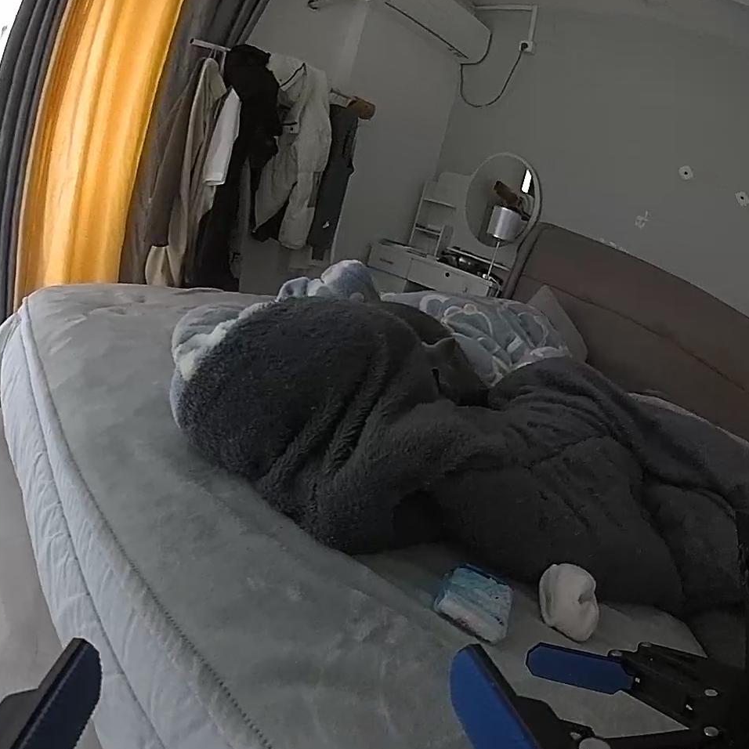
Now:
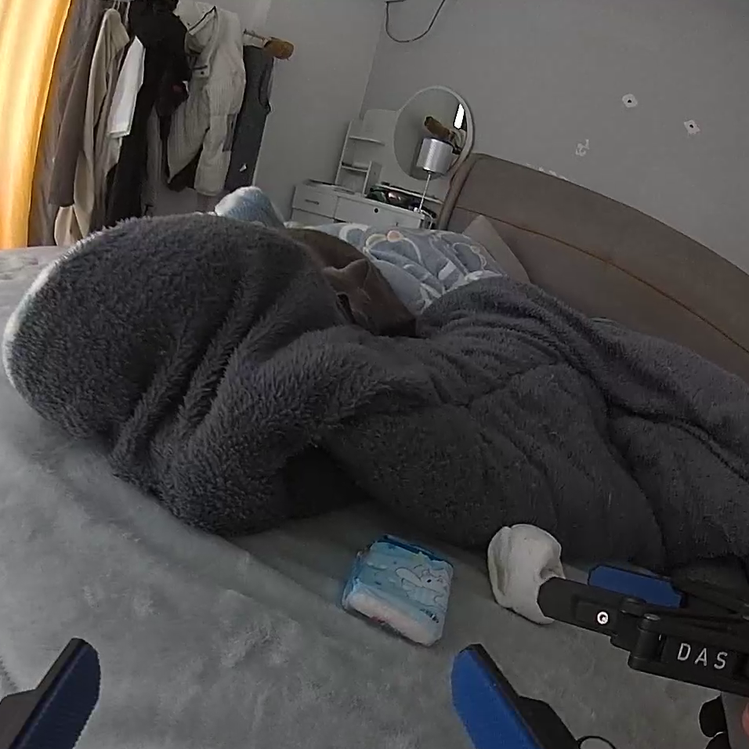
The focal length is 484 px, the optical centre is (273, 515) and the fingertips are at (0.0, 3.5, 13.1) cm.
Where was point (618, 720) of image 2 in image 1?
[635, 715]
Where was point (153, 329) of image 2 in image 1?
[310, 389]
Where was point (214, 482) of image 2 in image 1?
[352, 509]
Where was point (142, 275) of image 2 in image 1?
[304, 346]
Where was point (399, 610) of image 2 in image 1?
[476, 615]
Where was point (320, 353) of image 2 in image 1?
[434, 422]
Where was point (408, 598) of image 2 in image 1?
[483, 607]
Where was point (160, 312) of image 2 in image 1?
[317, 377]
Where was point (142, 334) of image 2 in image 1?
[302, 392]
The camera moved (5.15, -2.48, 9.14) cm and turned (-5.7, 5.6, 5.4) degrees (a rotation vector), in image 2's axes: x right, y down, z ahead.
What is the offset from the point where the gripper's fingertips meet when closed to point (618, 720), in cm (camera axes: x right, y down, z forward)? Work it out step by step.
Same point in image 1: (635, 715)
Lens distortion: large, but it mostly cancels out here
Corrected for the turn = (635, 715) rotated by (5.7, -5.6, -5.4) degrees = (570, 621)
Shift in y = 621 - 720 = -99 px
Pixels from centre = 621 - 515 = 106 px
Depth = (focal length × move down - pixels from centre × move ahead) / shift = (484 × (-2.48) - 106 × 9.14) / (-99) = (-1200.32 - 968.84) / (-99) = -2169.16 / (-99) = 21.9 cm
Right of the camera ≈ 21.1 cm
Down from the camera ≈ 12.5 cm
Offset = (right, down, depth) - fingertips = (21.1, 12.5, 21.9) - (0.0, 3.5, 13.1) = (21.1, 9.0, 8.8) cm
Would the fingertips close on that exact spot? no
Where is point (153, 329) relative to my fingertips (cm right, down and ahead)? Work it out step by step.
Same point in image 1: (310, 389)
Lens distortion: too large to triangulate
Estimated depth ≈ 25.8 cm
Right of the camera ≈ -6.9 cm
Down from the camera ≈ -10.7 cm
Offset = (right, down, depth) - fingertips = (-6.9, -10.7, 25.8) - (0.0, 3.5, 13.1) = (-6.9, -14.2, 12.7) cm
Would the fingertips close on that exact spot? no
